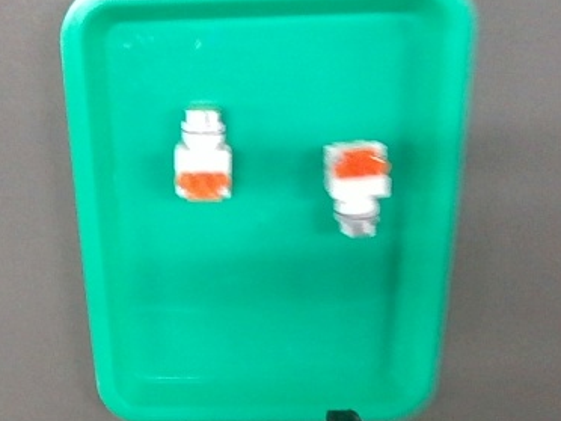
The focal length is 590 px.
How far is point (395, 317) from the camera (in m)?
0.464
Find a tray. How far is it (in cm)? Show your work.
Location: (130, 239)
Edge pixels: (76, 203), (457, 195)
Apparent size = √((457 - 76)² + (203 - 195)²) = 381 px
Actual size ≈ 26.9 cm
Distance = focal length × actual size / apparent size = 590 × 26.9 / 381 = 41.7 cm
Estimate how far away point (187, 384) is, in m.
0.487
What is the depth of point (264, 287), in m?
0.462
